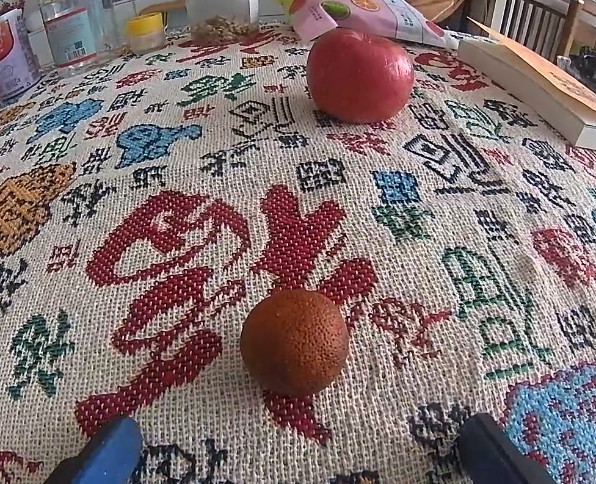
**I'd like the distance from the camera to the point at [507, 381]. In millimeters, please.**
Somewhere near 111mm.

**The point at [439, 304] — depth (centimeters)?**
Around 13.6cm.

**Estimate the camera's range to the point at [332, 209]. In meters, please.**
I'd say 0.172m.

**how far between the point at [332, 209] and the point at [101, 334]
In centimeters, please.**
The distance is about 11.2cm.

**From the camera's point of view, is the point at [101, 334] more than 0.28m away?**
No

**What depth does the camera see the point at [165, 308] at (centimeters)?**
Its depth is about 13.5cm.

